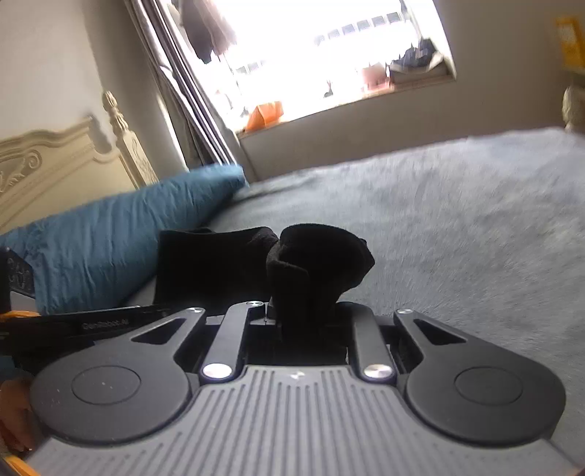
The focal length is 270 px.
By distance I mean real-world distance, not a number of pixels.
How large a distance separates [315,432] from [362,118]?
1555mm

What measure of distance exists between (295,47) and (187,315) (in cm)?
220.6

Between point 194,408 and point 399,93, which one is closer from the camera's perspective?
point 194,408

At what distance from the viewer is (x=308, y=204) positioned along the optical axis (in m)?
0.67

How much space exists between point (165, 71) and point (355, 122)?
1176mm

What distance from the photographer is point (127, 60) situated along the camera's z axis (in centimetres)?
118.7

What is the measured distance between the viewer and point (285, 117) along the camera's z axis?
161.7 centimetres

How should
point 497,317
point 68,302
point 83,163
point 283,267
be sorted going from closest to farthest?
1. point 283,267
2. point 497,317
3. point 68,302
4. point 83,163

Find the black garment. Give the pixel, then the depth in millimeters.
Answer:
(318, 260), 95 millimeters

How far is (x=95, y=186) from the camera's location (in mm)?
1044

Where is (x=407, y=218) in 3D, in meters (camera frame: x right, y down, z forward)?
(0.191, -0.034, 0.454)

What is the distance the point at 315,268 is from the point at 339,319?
2.0cm

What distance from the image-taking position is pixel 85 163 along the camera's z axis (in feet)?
3.29

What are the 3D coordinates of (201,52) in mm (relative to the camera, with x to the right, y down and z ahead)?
(-695, -1309, 1527)

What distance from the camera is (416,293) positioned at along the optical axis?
1.034ft

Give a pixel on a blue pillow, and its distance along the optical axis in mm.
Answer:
[110,238], 641 mm

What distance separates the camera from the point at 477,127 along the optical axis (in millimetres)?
1146

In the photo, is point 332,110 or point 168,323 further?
point 332,110

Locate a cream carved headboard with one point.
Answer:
[55,161]

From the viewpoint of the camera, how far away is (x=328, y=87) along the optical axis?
1.70m

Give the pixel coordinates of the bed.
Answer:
(457, 220)
